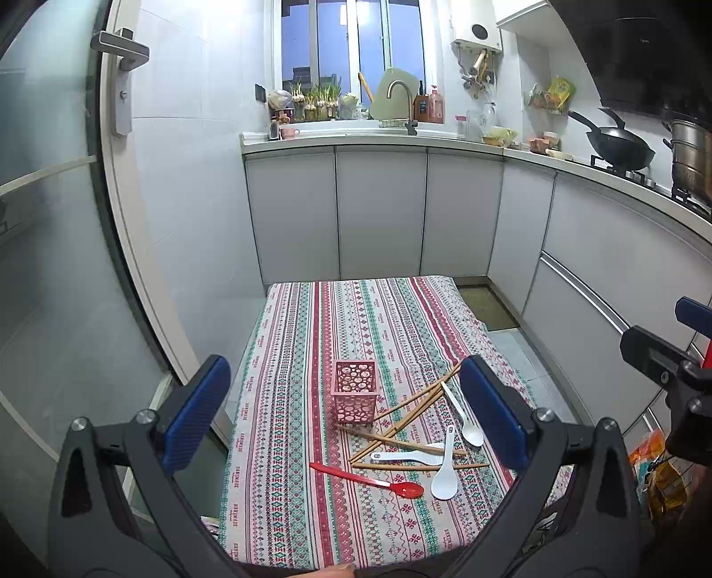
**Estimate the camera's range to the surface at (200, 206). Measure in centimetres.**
67.7 cm or so.

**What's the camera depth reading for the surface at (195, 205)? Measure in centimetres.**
The surface at (195, 205) sits about 65.0 cm away.

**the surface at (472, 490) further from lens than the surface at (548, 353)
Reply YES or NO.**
NO

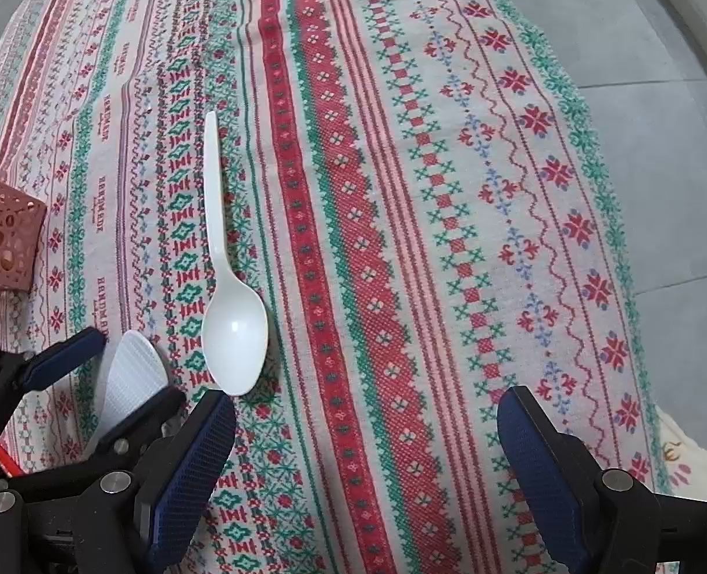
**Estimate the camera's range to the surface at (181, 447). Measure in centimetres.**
8.7 cm or so.

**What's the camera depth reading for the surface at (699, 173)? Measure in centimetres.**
The surface at (699, 173) sits about 39.1 cm away.

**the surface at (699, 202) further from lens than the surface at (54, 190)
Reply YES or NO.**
YES

